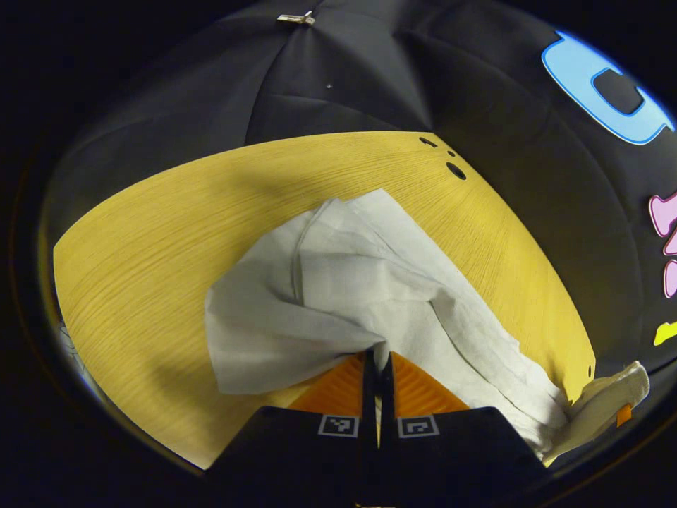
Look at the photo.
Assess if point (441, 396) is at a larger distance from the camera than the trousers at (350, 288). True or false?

False.

